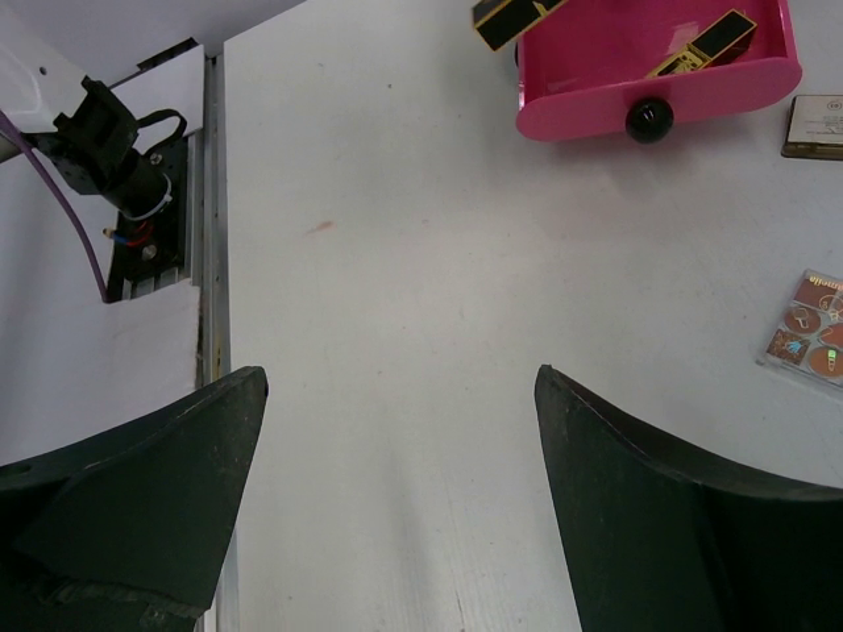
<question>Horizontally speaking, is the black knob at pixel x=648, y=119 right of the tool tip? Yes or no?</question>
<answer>yes</answer>
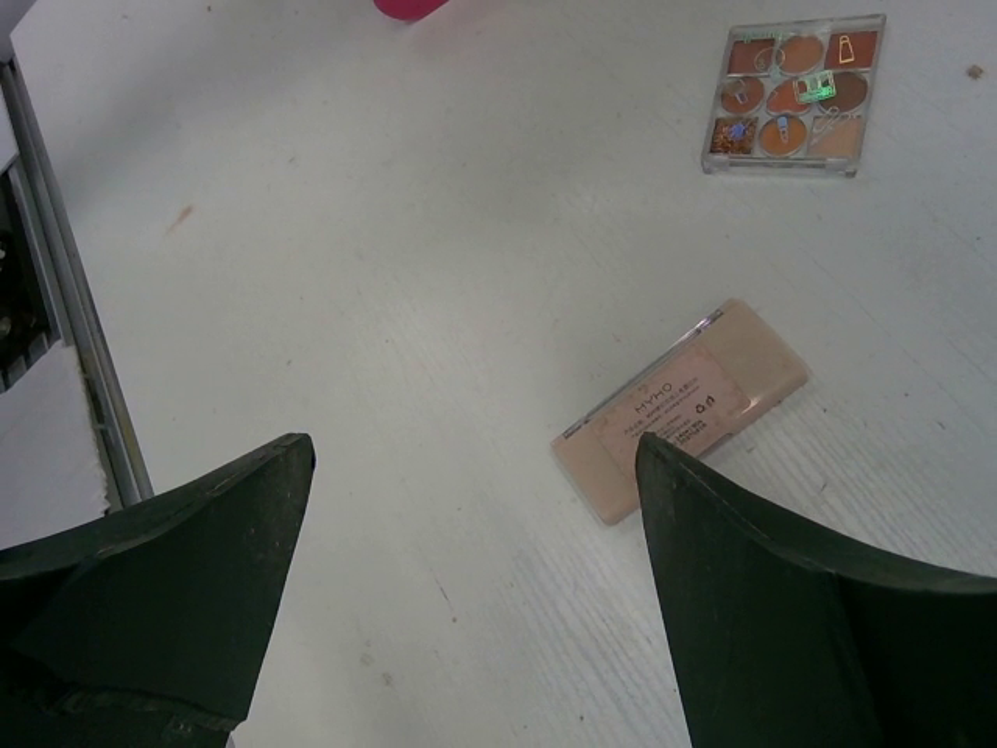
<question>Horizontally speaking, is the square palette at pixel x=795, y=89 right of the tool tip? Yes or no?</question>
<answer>yes</answer>
